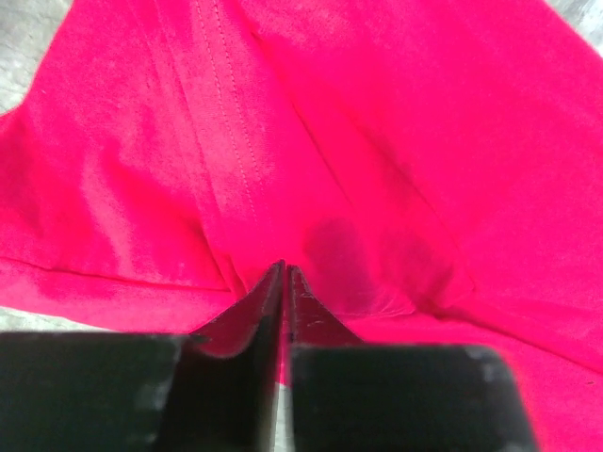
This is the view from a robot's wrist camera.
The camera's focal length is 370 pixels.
Do we move right or left to line up with the red cloth near (405,150)?
=> Right
With 3 centimeters more along my pointing direction, would I still be short of the red cloth near (405,150)? Reply YES or NO.
=> YES
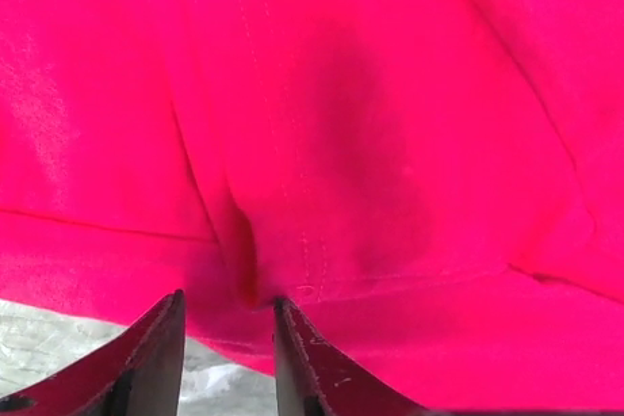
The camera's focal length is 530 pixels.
Do we move right or left to line up with the red cloth near (406,126)?
=> Right
With 9.8 centimeters more along my pointing direction, would I still be short of the red cloth near (406,126)? Reply YES or NO.
=> NO
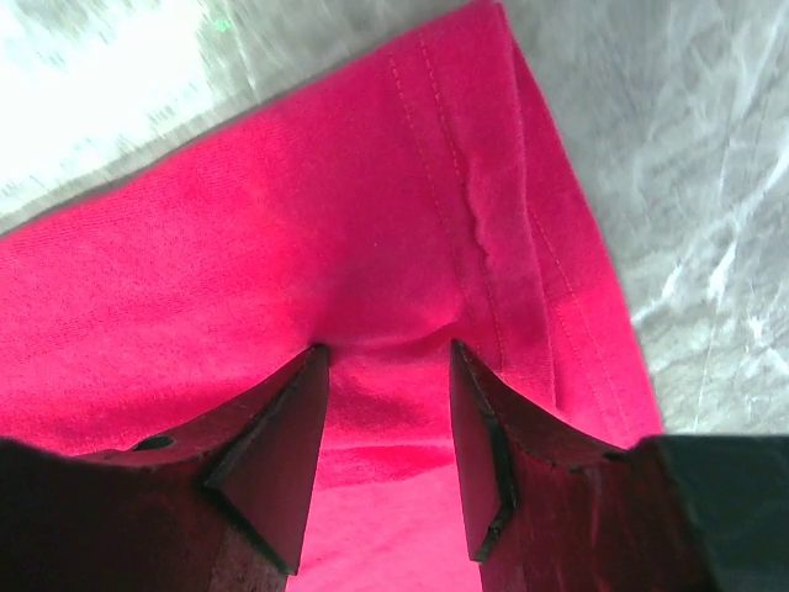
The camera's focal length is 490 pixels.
With 3 centimeters more along my pointing direction, would I still be short of the red cloth near (390,212)? Reply YES or NO.
=> NO
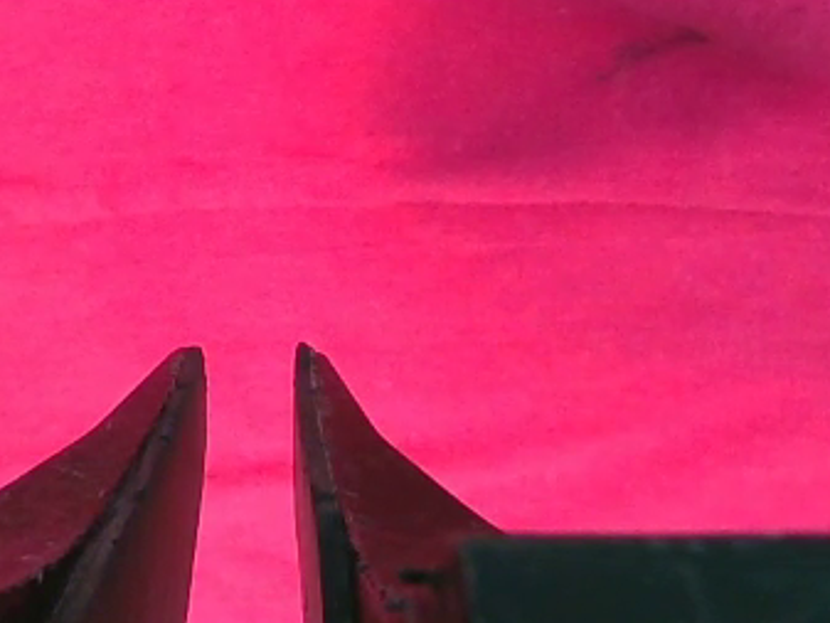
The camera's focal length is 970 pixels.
With 3 centimeters more along my pointing direction, would I still be short of the red cloth near (547,43)? Reply YES or NO.
=> YES
